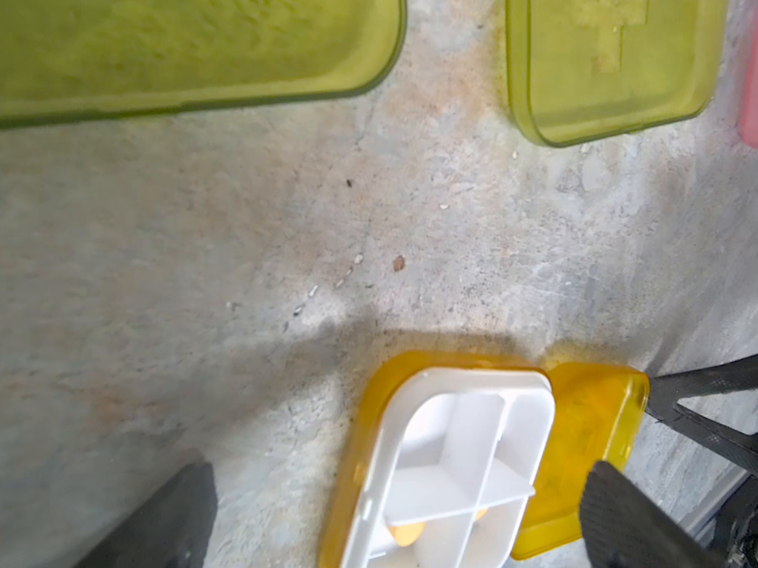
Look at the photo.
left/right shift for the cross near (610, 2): Right: 6.1 centimeters
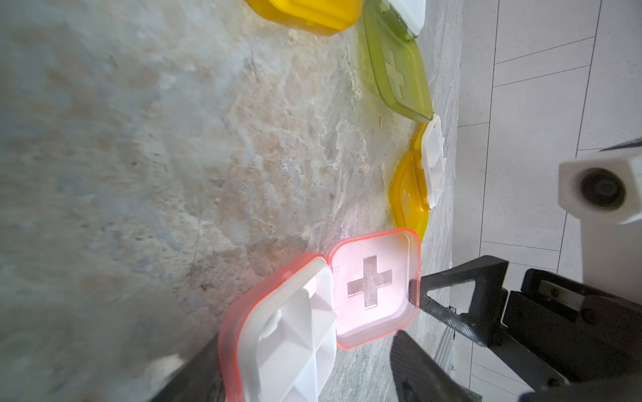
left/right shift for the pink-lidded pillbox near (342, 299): Right: 2.0 centimeters
